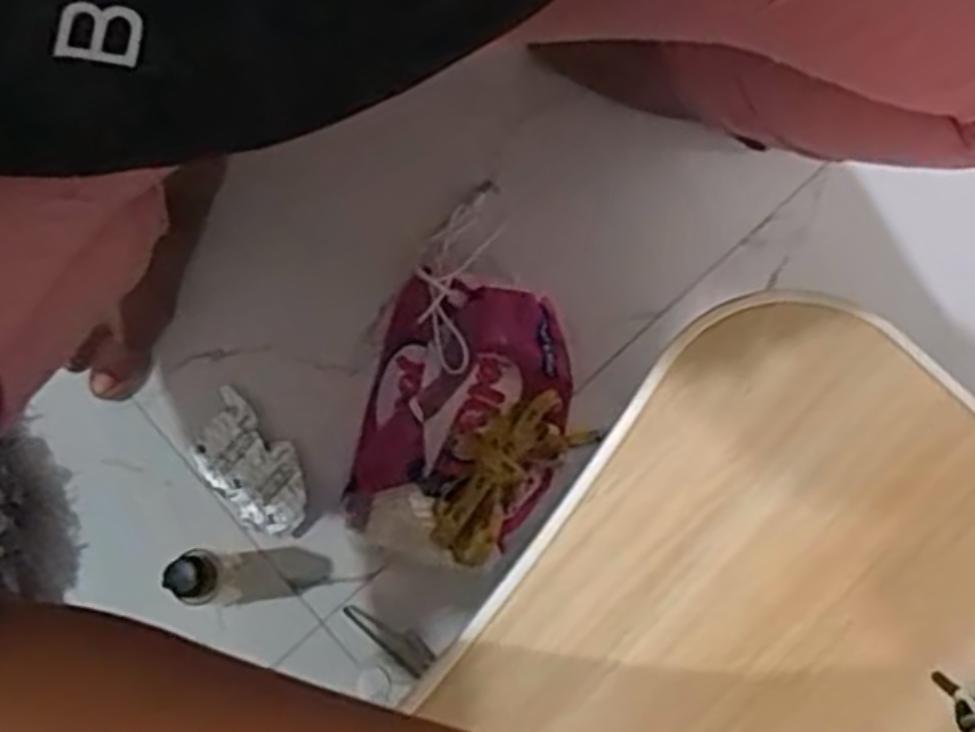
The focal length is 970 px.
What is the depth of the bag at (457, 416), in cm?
61.2
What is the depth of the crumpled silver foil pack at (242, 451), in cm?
62.3
